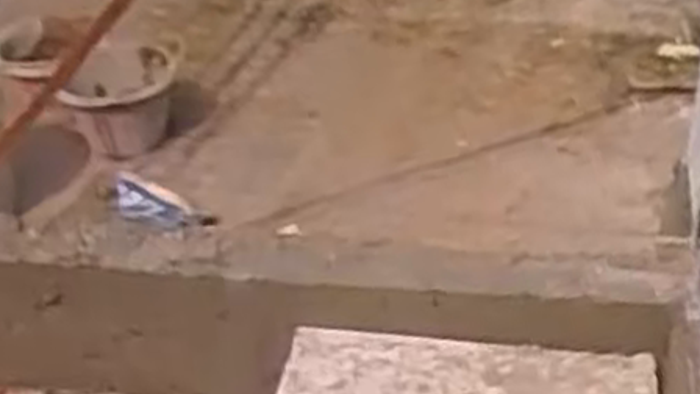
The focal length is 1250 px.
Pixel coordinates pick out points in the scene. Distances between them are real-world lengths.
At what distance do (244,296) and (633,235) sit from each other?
3.318 feet

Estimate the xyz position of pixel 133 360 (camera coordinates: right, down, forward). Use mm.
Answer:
(-329, 249, 1906)

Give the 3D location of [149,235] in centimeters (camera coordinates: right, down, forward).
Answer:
(-29.2, 5.6, 183.4)

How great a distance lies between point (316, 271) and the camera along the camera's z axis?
1804 millimetres

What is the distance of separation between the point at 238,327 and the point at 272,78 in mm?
852

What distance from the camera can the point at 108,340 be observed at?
1.889 meters

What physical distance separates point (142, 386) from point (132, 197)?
18.13 inches

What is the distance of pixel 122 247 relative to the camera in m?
1.782

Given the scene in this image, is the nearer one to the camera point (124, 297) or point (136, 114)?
point (124, 297)

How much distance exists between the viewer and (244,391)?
1.913 m

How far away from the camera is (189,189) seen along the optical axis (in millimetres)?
2222

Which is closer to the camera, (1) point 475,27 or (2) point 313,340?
(2) point 313,340

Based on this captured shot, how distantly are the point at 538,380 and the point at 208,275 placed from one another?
510mm

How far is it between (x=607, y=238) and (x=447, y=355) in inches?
27.48

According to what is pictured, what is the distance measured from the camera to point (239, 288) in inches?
71.69

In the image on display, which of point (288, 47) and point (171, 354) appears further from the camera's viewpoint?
point (288, 47)

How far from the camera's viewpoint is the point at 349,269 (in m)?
1.859

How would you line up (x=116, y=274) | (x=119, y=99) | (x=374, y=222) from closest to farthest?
(x=116, y=274)
(x=119, y=99)
(x=374, y=222)

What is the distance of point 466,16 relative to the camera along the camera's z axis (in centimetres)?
283.4

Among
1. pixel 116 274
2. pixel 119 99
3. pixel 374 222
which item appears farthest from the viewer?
pixel 374 222

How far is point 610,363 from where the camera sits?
1870mm

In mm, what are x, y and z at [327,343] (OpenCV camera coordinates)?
(-33, 215, 1834)

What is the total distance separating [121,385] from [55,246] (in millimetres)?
272
